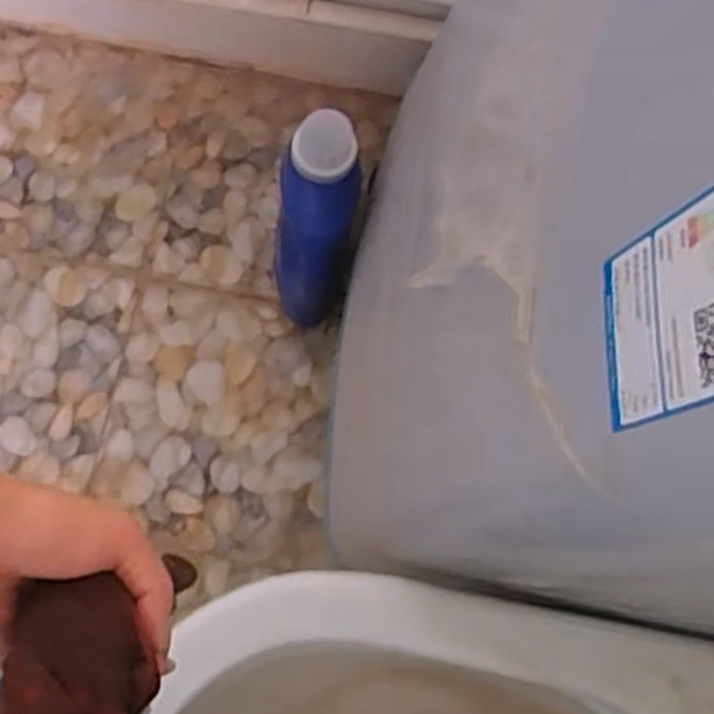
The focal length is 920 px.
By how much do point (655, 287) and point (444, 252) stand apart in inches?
9.91

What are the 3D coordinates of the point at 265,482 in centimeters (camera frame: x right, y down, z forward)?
(-10.9, 14.5, 108.9)

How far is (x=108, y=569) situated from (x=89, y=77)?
37.16 inches

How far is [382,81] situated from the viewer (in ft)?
3.905

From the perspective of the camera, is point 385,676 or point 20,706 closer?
point 20,706

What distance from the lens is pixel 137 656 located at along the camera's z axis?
39.5 centimetres

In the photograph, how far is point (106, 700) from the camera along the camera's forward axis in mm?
367

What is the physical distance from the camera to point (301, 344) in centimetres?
113.4

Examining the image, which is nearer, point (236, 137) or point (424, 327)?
point (424, 327)

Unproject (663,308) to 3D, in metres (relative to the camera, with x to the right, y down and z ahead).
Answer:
(0.100, -0.017, 0.316)

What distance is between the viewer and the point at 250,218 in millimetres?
1182

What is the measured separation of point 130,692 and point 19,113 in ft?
3.206

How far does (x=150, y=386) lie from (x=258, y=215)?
26.3 centimetres

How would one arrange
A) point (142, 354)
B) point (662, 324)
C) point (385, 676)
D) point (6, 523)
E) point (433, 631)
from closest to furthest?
1. point (662, 324)
2. point (6, 523)
3. point (433, 631)
4. point (385, 676)
5. point (142, 354)

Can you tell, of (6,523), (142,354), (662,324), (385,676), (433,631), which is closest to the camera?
(662,324)

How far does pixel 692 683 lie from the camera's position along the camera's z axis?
0.661 meters

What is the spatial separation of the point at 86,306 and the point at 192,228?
0.167 metres

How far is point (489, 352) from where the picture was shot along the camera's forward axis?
0.982 meters

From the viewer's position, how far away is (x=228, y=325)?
112.9 cm

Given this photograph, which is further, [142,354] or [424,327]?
[142,354]

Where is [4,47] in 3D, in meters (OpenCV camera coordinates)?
(-0.476, -0.419, 1.177)

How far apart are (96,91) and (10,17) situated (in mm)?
154

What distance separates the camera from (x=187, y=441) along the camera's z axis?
1.088 m
